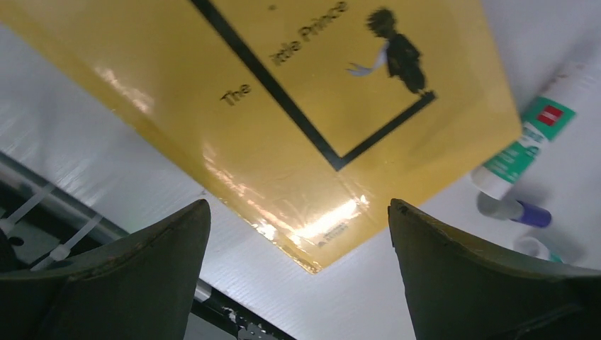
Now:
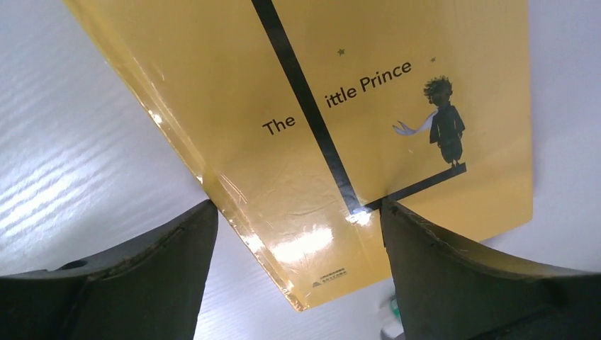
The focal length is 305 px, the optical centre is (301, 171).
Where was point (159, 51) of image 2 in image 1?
out of view
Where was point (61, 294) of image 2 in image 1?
on the gripper
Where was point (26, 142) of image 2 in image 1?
out of view
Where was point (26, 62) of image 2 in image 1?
out of view
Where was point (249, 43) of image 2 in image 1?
out of view
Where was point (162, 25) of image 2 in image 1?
out of view
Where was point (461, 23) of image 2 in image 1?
out of view
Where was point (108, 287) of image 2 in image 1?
on the gripper
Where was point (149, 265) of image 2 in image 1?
on the gripper
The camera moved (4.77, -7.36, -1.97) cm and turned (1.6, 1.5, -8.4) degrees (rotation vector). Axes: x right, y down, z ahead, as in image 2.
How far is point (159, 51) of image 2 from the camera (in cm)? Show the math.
Match in image 1: out of view, so can't triangulate
Depth by eye ≈ 11.3 cm
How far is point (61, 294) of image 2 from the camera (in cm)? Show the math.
Match in image 1: it moves with the camera, so can't triangulate
Depth by eye ≈ 5.2 cm
